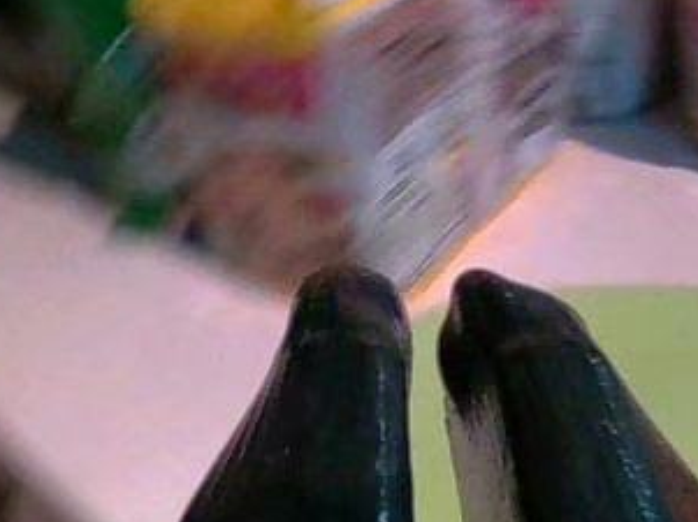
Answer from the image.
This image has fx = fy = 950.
Q1. Estimate how far from the lens the spot at pixel column 381, row 409 is. Use inches.
A1. The camera is 2.9 inches from the spot at pixel column 381, row 409.

Q2. Guess how far the spot at pixel column 193, row 68 is from the lens. Use inches.
A2. Roughly 11.8 inches from the viewpoint.

Q3. How far apart are the spot at pixel column 606, row 33 and the spot at pixel column 263, row 24 in real space, point to point? Use inches.
A3. 7.0 inches or so.

Q4. camera distance: the spot at pixel column 583, row 228 less than the spot at pixel column 117, row 490?
A4. no

Q5. dist the spot at pixel column 193, row 68 to the spot at pixel column 583, row 228? Use inches.
A5. It's about 6.3 inches.

Q6. what depth is the spot at pixel column 263, row 24 at
Use inches.
A6. It's roughly 10.9 inches from the lens.

